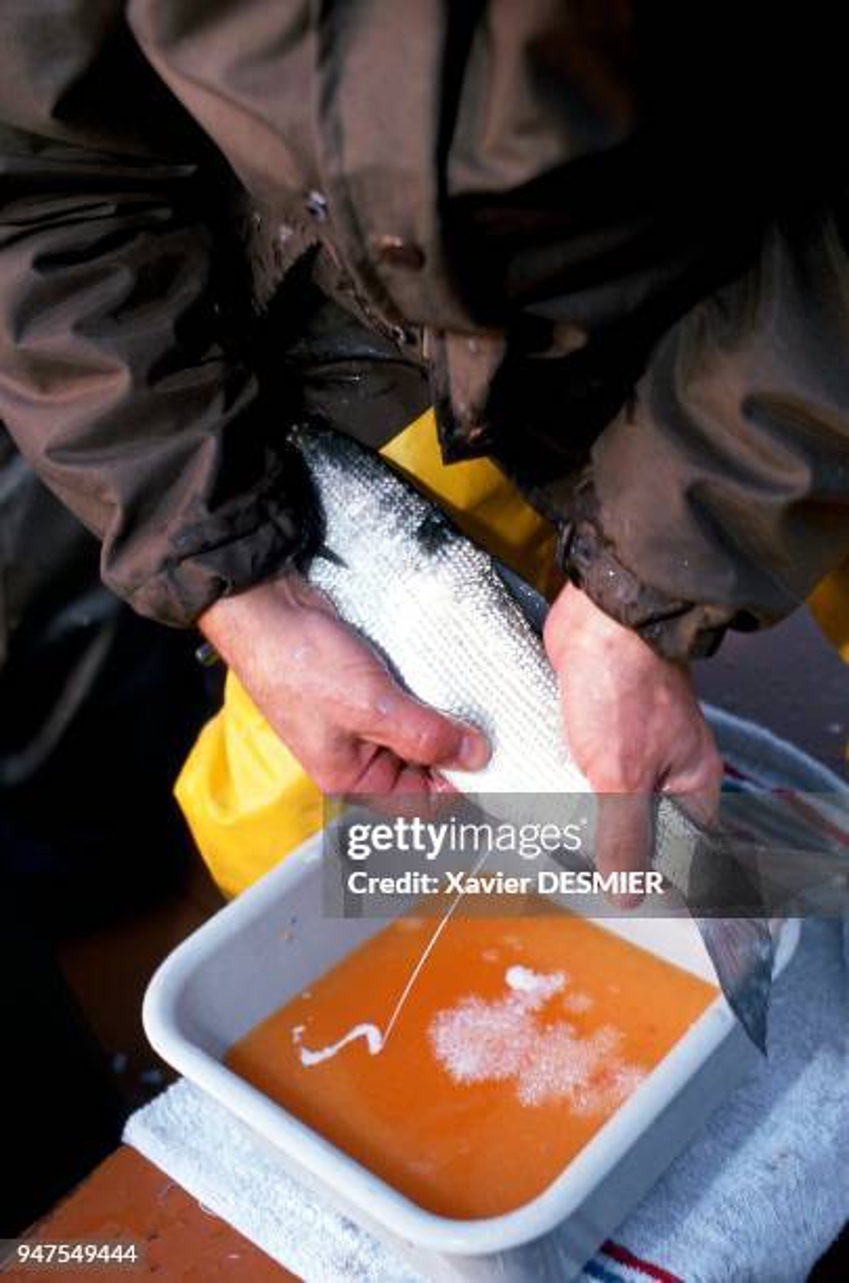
**Question:** How far apart, point to point, are the spot at pixel (367, 697) and the silver fish at (499, 682)?
A. 84mm B. 172mm
**Answer:** A

**Question:** Depth to the white plastic tray at (441, 1248), please.
A. 994mm B. 2159mm
**Answer:** A

**Question:** The spot at pixel (455, 854) from the white plastic tray at (441, 1248), distance?
A. 304mm B. 1122mm C. 2153mm D. 584mm
**Answer:** A

**Question:** distance camera the spot at pixel (455, 854)
A. 2087mm B. 749mm C. 1250mm D. 449mm
**Answer:** C

**Question:** The silver fish at (499, 682) closer than 500mm to the lens?
A. No B. Yes
**Answer:** A

**Question:** Depth check: is the spot at pixel (367, 697) in front of the spot at pixel (661, 185) from the camera's point of view?
A. Yes B. No
**Answer:** B

**Question:** What distance separates the spot at pixel (554, 263) from the camera?
A. 608mm B. 1639mm C. 370mm D. 998mm
**Answer:** D

